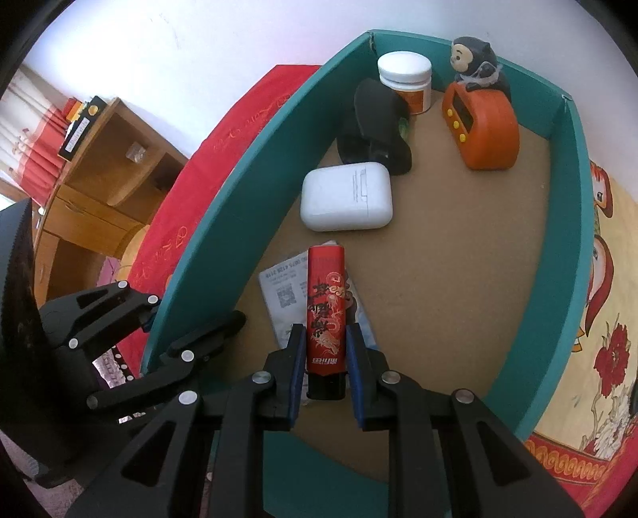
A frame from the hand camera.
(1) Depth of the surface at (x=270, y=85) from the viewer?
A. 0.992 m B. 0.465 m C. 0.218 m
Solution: C.
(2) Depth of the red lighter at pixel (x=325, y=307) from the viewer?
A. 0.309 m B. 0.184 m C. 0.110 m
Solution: C.
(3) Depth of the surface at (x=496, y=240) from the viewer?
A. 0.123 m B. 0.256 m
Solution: A.
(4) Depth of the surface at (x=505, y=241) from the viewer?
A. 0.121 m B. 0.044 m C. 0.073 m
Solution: A.
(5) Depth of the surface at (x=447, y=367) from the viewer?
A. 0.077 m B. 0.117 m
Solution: B.
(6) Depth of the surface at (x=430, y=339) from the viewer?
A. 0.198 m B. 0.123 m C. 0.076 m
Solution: B.
